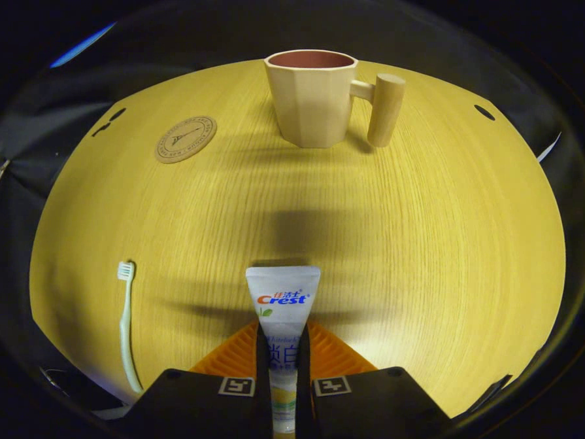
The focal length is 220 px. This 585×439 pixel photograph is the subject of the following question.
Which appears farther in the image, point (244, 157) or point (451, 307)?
point (244, 157)

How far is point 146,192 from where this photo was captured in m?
0.21

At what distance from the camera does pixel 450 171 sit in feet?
0.61

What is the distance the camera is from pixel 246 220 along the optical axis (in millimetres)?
184

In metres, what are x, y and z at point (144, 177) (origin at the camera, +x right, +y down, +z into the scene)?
(-0.192, -0.066, 0.221)

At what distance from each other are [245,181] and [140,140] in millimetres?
235

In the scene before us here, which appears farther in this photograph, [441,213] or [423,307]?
[441,213]

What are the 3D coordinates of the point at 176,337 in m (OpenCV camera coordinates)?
(-0.108, 0.125, 0.146)

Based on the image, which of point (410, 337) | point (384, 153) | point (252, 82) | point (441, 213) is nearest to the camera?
point (410, 337)

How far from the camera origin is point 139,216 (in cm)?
19.9

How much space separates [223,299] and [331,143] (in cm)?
19.8

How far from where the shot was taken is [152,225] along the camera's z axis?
0.19 m

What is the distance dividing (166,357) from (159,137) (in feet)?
1.08

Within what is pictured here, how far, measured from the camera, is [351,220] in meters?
0.18

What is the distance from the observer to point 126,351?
0.13 metres

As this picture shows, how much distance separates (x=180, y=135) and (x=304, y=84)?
202mm

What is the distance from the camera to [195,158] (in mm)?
221

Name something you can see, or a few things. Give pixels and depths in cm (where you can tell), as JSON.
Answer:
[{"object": "white toothpaste tube", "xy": [282, 298]}, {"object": "wooden desktop", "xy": [436, 251], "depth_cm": 15.8}, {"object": "beige cup", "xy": [312, 100], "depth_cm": 14.4}, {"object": "round cork coaster", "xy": [185, 138], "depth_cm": 23.8}, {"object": "pale green toothbrush", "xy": [125, 330], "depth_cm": 13.8}]
